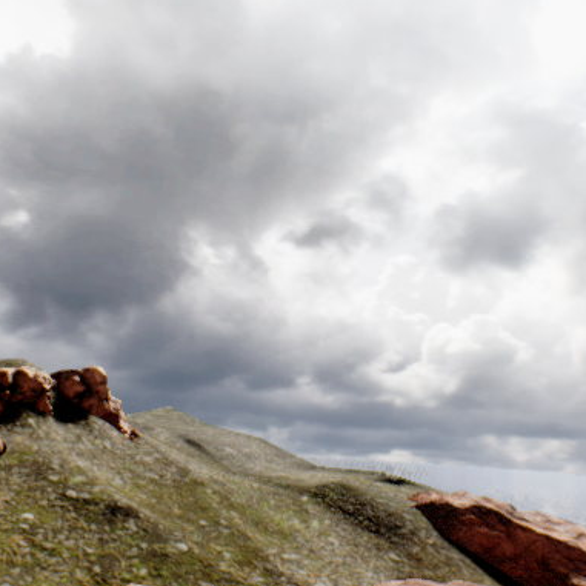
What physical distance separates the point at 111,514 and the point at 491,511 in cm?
5255

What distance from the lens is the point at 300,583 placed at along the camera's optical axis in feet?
167

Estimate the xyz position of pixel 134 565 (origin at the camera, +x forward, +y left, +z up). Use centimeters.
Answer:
(4591, 1408, -2369)

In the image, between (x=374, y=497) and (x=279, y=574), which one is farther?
(x=374, y=497)

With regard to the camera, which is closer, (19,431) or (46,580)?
(46,580)

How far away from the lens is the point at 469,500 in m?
84.7

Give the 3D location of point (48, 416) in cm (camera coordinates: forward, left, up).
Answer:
(6428, 3146, -1546)

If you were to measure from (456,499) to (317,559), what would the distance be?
119 ft

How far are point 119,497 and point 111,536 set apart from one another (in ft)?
20.2

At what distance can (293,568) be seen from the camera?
53247mm

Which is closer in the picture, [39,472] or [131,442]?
[39,472]

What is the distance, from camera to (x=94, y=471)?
2311 inches

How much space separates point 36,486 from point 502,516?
60933 millimetres

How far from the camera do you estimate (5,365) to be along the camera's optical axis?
68.0 metres

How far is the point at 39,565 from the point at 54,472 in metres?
14.3

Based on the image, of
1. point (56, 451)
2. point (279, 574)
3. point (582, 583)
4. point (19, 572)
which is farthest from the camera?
point (582, 583)

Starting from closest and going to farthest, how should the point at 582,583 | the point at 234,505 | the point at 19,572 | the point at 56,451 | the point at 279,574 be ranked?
the point at 19,572 → the point at 279,574 → the point at 56,451 → the point at 234,505 → the point at 582,583

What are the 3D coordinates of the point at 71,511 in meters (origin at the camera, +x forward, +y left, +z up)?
(49.95, 21.68, -20.97)

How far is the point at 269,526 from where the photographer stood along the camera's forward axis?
61.5m

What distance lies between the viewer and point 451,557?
67.8 meters

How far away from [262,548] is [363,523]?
753 inches

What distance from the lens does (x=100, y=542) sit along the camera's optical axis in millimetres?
47273

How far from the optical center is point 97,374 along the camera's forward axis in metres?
74.2
